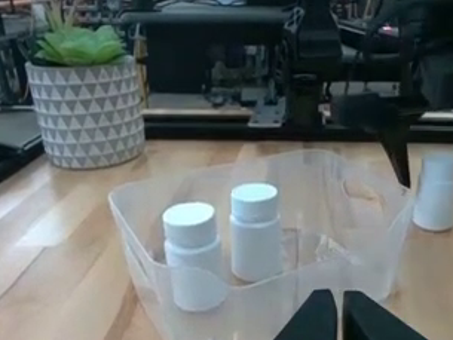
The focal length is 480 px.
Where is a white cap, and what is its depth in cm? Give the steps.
Position in the image: (190, 229)
Edges: (164, 224), (214, 224)
Apparent size = 214 - 164 = 50 px
Actual size ≈ 3.3 cm
Depth = focal length · actual size / apparent size = 480 · 3.3 / 50 = 31.7 cm
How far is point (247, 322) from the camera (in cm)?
31.0
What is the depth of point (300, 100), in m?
0.71
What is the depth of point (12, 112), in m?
3.57
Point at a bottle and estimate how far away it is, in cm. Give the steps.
Position in the image: (256, 221)
Edges: (230, 232), (279, 232)
Apparent size = 279 - 230 = 49 px
Actual size ≈ 3.8 cm
Depth = focal length · actual size / apparent size = 480 · 3.8 / 49 = 37.2 cm
